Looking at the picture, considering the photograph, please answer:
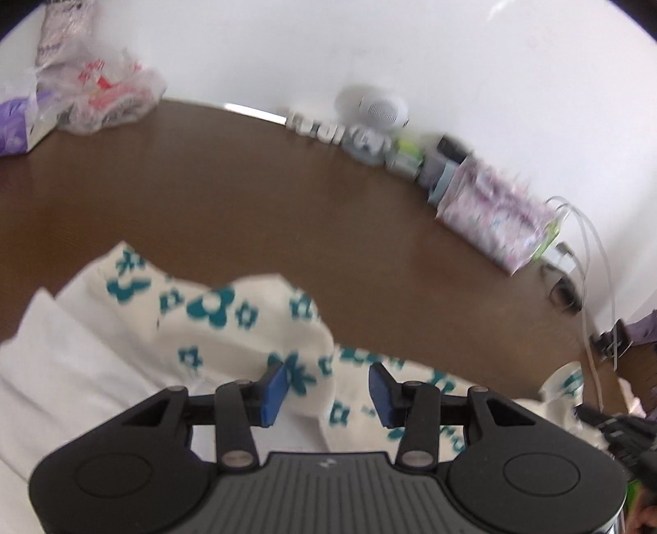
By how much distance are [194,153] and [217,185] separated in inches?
3.32

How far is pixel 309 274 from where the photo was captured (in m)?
0.260

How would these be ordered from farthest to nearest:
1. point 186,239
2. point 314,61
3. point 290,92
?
1. point 290,92
2. point 314,61
3. point 186,239

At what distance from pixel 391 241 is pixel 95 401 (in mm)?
317

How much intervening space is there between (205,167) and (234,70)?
0.289 meters

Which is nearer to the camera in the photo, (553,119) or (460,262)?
(460,262)

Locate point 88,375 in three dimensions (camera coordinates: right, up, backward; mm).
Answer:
(-133, -43, -128)

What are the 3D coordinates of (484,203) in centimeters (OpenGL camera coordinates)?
(22.1, 13.4, -38.1)

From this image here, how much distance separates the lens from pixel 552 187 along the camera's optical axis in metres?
0.536

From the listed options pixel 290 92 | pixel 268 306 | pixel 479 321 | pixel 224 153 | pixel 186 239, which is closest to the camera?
pixel 268 306

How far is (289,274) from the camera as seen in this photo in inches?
9.88

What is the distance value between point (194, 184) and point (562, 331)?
0.550m

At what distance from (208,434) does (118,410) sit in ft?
0.169

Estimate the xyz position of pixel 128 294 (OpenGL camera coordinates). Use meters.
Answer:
(-0.112, 0.002, -0.146)

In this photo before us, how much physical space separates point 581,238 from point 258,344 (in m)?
0.884

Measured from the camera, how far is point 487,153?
515mm

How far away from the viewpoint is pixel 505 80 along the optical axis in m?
0.394

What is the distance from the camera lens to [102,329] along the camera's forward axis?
0.145m

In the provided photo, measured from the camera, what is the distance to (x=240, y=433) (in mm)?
70

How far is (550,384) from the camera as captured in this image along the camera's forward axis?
0.248 m

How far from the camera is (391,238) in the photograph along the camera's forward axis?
13.54 inches

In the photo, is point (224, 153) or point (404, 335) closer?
point (404, 335)

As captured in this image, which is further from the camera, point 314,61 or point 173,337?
point 314,61
